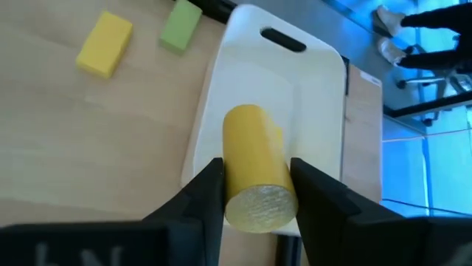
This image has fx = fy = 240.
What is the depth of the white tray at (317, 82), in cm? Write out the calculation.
Physical size ≈ 15.9 cm
Edges: (201, 94), (344, 103)
Size in the image = sqrt((344 - 201)^2 + (103 - 94)^2) = 143 px
Distance = focal length * physical size / size in the image = 240 * 15.9 / 143 = 26.7 cm
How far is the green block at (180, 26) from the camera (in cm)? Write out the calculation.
Physical size ≈ 3.2 cm
Edges: (167, 20), (193, 32)
Size in the image = sqrt((193 - 167)^2 + (32 - 20)^2) = 29 px
Distance = focal length * physical size / size in the image = 240 * 3.2 / 29 = 26.5 cm
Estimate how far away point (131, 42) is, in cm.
26.1
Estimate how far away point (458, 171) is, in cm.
176.7
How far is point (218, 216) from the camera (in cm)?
8.1
